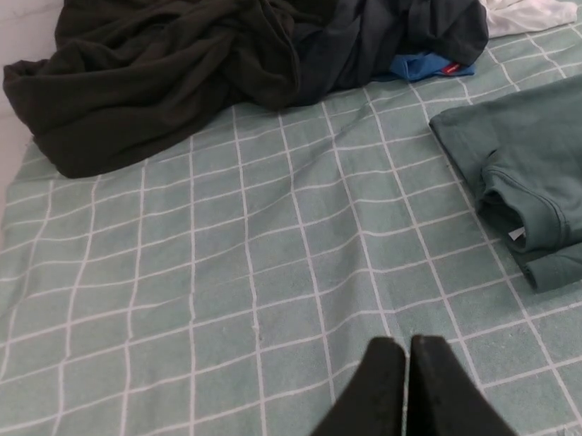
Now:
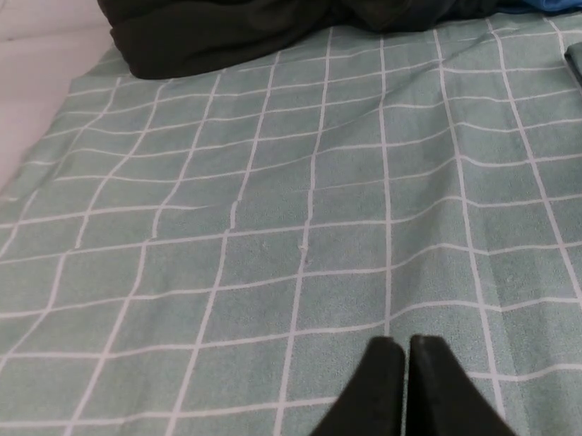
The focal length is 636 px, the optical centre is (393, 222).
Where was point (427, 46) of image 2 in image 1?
[319, 122]
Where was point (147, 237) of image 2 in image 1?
[126, 338]
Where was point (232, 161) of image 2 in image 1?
[176, 254]
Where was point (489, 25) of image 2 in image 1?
[366, 96]
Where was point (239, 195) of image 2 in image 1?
[192, 287]
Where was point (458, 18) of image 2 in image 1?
[340, 89]
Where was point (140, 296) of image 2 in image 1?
[135, 389]
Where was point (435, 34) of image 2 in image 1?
[323, 107]
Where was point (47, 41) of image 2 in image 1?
out of view
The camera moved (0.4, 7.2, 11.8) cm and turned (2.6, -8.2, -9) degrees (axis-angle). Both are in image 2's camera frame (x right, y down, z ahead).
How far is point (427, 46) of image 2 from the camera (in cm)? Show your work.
In image 1: (319, 122)
Lens distortion: small
Without the rotation = (319, 122) rotated by (-2.6, 8.2, 9) degrees = (424, 149)
Disparity in y = 149 - 46 = 103 px
Pixels from centre = 149 - 222 = -73 px
Depth = (focal length * move down - pixels from centre * move ahead) / disparity = (636 * 7.2 - (-73) * 11.8) / 103 = (4579.2 - (-861.4)) / 103 = 5440.6 / 103 = 52.8 cm
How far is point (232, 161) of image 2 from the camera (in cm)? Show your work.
In image 1: (176, 254)
Lens distortion: small
Without the rotation = (176, 254) rotated by (-2.6, 8.2, 9) degrees = (268, 255)
Disparity in y = 255 - 161 = 94 px
Pixels from centre = 255 - 222 = 33 px
Depth = (focal length * move down - pixels from centre * move ahead) / disparity = (636 * 7.2 - 33 * 11.8) / 94 = (4579.2 - 389.4) / 94 = 4189.8 / 94 = 44.6 cm
